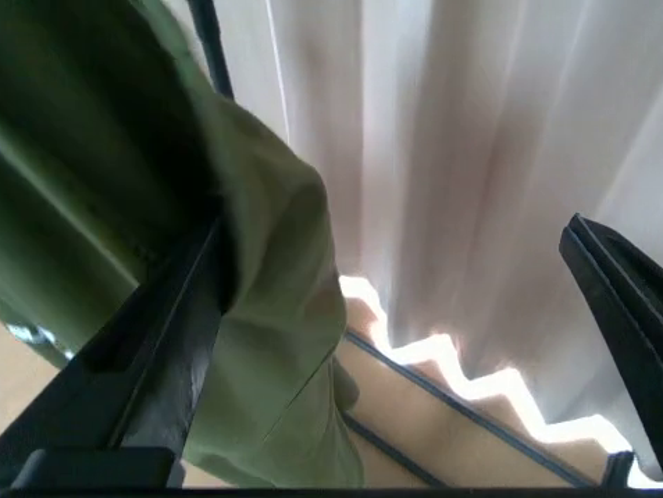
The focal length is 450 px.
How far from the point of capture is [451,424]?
86.5 centimetres

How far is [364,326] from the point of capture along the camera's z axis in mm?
1010

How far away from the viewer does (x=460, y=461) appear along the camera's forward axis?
2.709ft

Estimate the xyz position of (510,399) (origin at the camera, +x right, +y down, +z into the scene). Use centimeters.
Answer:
(38.6, 32.4, 93.7)

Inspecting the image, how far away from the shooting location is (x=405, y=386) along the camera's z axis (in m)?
0.92

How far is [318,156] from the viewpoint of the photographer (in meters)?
0.78

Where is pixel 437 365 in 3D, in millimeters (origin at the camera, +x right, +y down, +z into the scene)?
(232, 253, 967)

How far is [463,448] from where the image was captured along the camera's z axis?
2.748ft

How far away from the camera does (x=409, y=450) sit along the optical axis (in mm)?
847

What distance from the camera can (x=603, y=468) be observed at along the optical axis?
2.796 ft

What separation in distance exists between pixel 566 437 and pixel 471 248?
497 millimetres

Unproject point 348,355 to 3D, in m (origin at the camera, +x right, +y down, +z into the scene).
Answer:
(0.039, 0.231, 0.982)

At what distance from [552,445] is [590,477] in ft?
0.29

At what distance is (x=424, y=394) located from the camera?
905mm

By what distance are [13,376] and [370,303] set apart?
0.81 m
